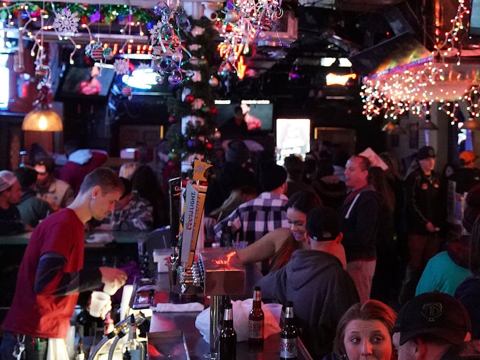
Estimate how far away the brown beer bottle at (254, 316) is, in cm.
326.2
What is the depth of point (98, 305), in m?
4.266
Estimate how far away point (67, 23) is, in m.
5.680
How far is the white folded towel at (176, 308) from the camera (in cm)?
389.1
